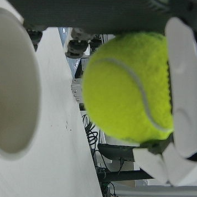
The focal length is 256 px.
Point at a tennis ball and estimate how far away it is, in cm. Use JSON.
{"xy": [128, 87], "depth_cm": 10.5}
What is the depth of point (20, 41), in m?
0.18
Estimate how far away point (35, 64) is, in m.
0.20
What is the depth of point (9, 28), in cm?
17.2
